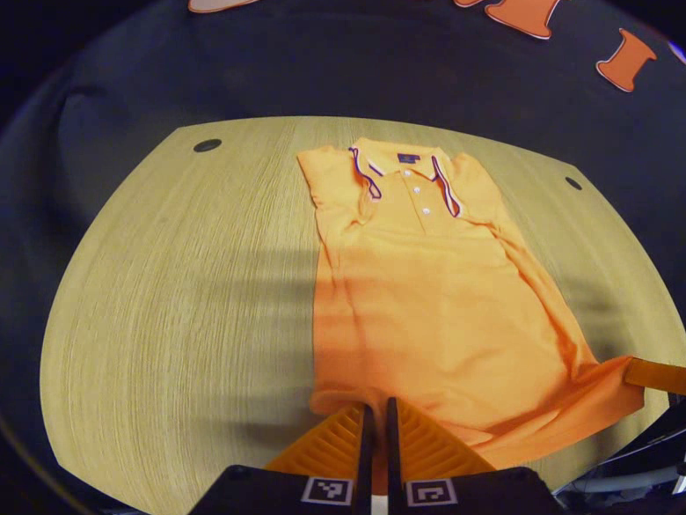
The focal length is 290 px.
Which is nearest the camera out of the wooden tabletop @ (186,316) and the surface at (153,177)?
The wooden tabletop @ (186,316)

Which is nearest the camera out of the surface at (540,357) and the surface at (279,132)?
The surface at (540,357)

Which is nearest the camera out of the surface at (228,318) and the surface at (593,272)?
The surface at (228,318)

